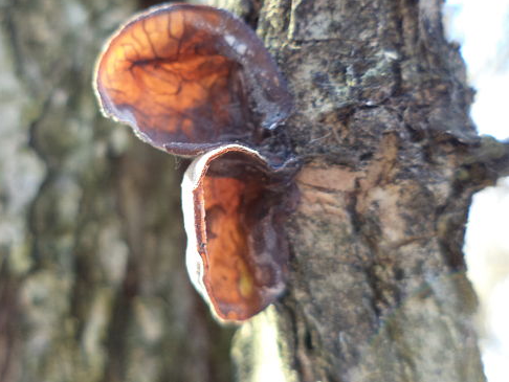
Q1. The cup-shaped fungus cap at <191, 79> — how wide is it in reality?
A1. Close to 0.034 m.

